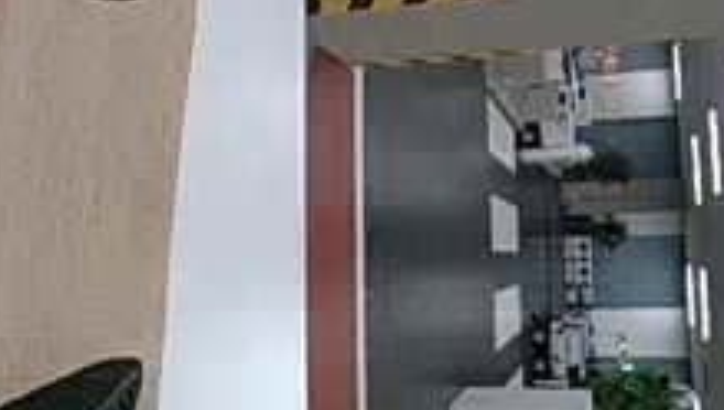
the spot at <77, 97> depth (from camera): 37 centimeters
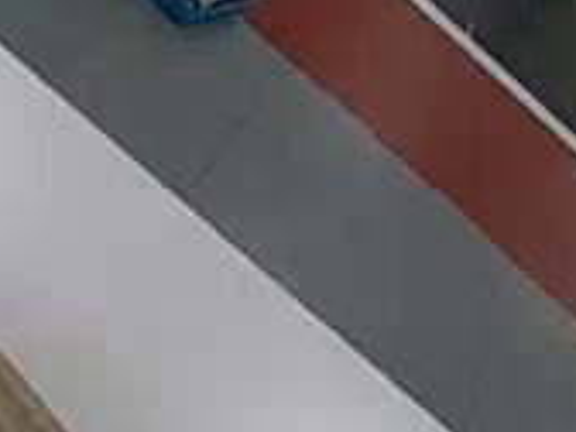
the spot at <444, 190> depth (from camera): 226 centimeters
